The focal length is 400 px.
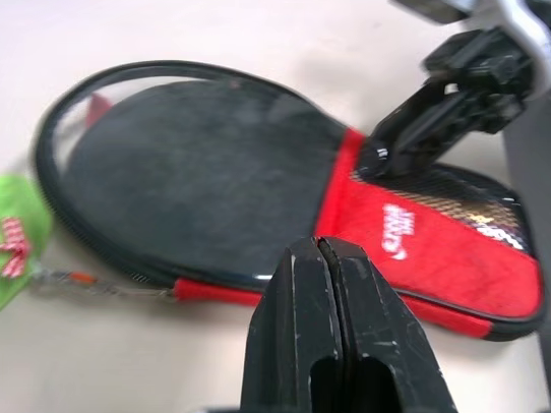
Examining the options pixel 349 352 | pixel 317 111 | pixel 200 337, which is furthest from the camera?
pixel 317 111

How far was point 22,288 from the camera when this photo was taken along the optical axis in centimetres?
17.6

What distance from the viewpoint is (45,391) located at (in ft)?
0.483

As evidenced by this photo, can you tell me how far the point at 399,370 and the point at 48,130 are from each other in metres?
0.205

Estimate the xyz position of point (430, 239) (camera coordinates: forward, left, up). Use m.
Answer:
(0.201, -0.079, -0.017)

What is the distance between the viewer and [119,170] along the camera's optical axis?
0.653 ft

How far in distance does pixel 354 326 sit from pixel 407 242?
5.66 inches

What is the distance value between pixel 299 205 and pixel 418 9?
144 millimetres

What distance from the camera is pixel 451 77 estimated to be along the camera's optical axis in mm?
223

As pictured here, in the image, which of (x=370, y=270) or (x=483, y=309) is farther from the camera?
(x=483, y=309)

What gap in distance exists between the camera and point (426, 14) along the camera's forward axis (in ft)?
0.793

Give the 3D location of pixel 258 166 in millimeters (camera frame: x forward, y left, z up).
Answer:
(219, 9, 22)

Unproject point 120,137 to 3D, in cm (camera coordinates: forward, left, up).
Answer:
(21.4, 8.2, 3.6)

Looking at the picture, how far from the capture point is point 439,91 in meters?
0.239

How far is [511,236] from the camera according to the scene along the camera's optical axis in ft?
0.699

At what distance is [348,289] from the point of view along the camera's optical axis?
2.77 inches

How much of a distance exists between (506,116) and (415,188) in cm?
6.9

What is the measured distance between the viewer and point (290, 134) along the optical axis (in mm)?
242

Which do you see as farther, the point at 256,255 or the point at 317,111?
the point at 317,111

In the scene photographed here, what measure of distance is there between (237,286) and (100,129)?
11.5 cm

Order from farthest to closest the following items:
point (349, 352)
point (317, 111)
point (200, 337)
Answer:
point (317, 111) > point (200, 337) > point (349, 352)

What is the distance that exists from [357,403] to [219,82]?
239mm

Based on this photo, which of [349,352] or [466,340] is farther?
[466,340]
